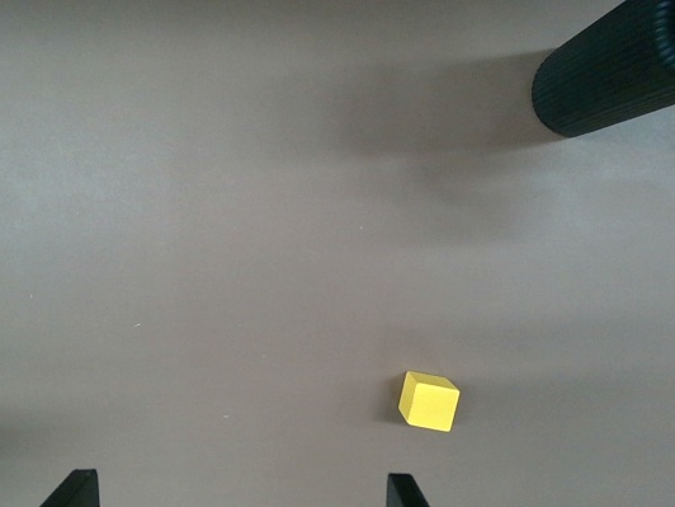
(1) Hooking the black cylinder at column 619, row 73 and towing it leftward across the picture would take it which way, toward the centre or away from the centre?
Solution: Toward the centre.
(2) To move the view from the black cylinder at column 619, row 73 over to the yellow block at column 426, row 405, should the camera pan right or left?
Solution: Left.
